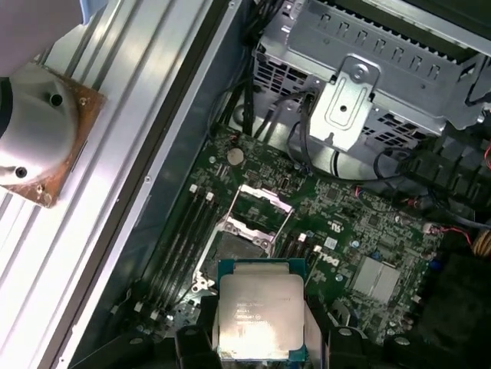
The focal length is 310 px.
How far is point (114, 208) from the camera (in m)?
0.211
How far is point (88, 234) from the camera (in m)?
0.379
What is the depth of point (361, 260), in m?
0.356
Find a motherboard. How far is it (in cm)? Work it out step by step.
Location: (249, 204)
Edges: (173, 210), (410, 308)
Size in the image = √((410 - 173)² + (308 - 210)²) = 256 px
Real size ≈ 30.3 cm
Depth = focal length × real size / size in the image = 310 × 30.3 / 256 = 36.7 cm
